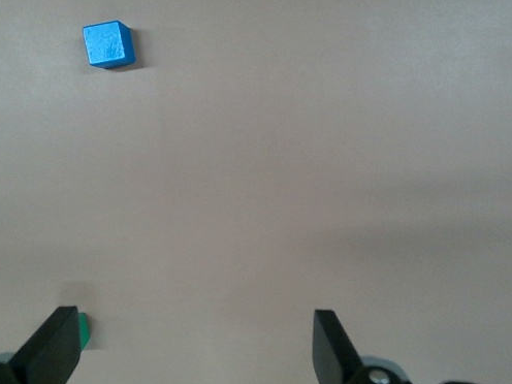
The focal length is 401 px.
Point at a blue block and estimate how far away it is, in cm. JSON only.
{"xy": [109, 44], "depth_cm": 50.6}
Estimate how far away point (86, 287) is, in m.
0.62
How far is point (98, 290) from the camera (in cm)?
62.2
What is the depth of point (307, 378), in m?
0.64
